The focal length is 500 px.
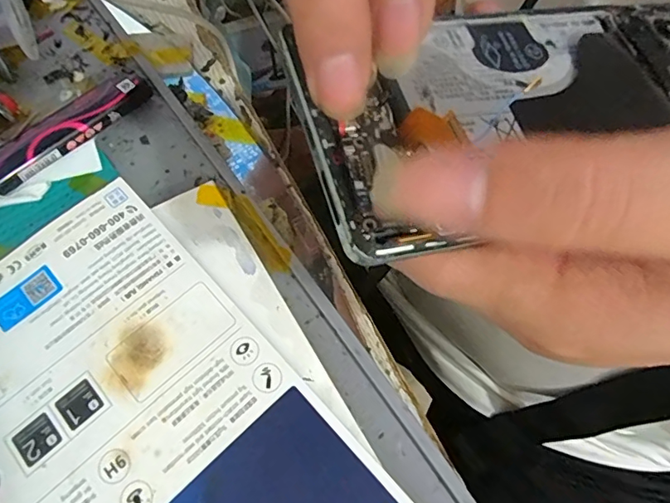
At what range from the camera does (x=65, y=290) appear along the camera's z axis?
0.181m

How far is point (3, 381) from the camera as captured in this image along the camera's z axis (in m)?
0.167

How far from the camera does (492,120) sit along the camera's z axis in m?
0.138

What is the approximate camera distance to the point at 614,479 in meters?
0.365

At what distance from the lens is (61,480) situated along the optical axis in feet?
0.515

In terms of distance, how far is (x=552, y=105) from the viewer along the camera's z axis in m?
0.147

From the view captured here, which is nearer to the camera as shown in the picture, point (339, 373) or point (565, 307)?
point (565, 307)

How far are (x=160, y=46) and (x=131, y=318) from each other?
0.151 m

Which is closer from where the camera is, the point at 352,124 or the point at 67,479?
the point at 352,124

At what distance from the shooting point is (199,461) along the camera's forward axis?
162 millimetres

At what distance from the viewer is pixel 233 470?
0.161 m

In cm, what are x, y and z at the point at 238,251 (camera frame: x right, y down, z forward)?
(-3.9, -0.1, 19.6)

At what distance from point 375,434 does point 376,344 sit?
34 mm

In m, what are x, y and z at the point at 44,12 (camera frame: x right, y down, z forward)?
(-0.158, -0.129, 0.254)

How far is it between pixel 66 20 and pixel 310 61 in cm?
20.8

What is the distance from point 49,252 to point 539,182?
17.7 centimetres

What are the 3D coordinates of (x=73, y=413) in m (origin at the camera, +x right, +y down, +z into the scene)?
(-0.089, 0.055, 0.165)

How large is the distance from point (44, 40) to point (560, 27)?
0.241 metres

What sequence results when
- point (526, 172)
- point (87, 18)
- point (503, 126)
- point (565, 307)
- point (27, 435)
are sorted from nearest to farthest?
point (526, 172), point (565, 307), point (503, 126), point (27, 435), point (87, 18)

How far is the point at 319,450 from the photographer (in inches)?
6.48

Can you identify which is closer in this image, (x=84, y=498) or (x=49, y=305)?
(x=84, y=498)

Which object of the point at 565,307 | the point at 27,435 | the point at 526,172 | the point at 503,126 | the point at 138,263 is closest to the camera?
the point at 526,172

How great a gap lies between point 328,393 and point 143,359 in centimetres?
6.7
